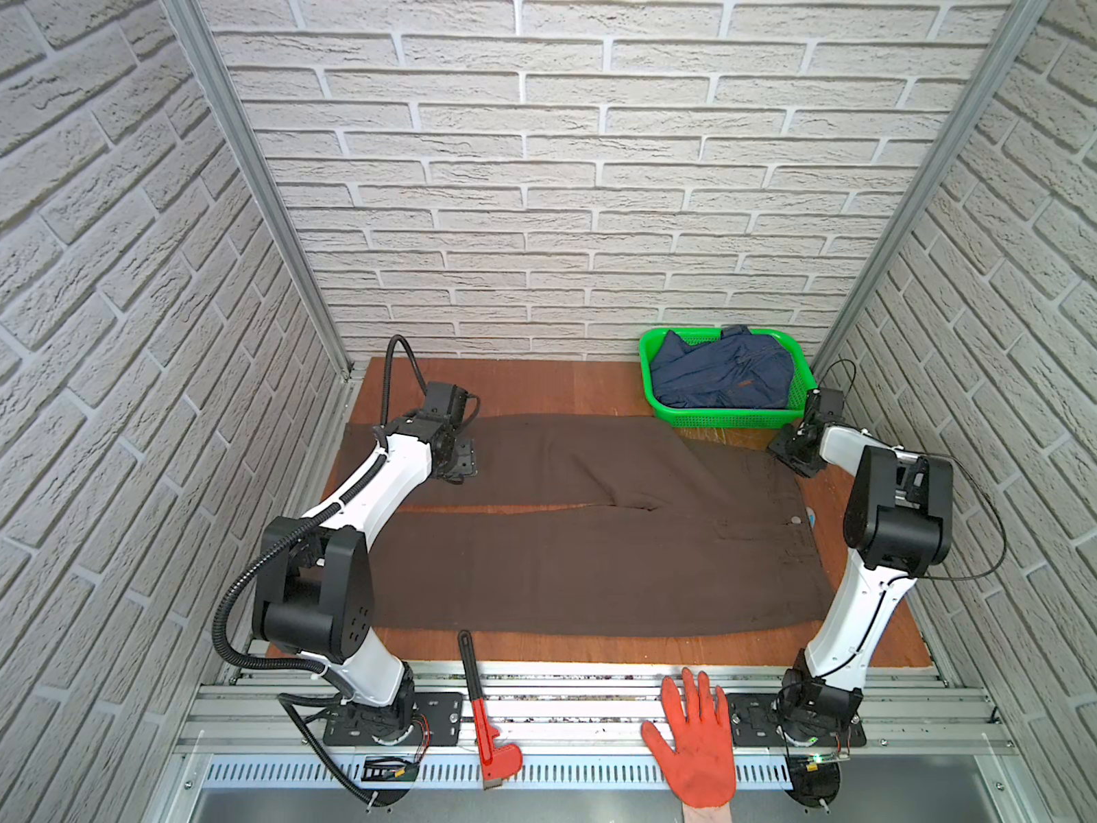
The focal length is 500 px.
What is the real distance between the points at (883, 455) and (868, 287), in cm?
64.5
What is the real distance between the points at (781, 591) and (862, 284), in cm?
68.0
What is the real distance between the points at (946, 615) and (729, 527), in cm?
38.6
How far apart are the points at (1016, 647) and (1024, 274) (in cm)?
54.9
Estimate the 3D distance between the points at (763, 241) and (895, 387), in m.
0.402
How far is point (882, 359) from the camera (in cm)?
105.4
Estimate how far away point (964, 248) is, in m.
0.839
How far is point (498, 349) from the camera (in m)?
1.243
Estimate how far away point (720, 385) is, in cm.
115.3
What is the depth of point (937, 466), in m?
0.585
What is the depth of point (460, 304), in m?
1.147
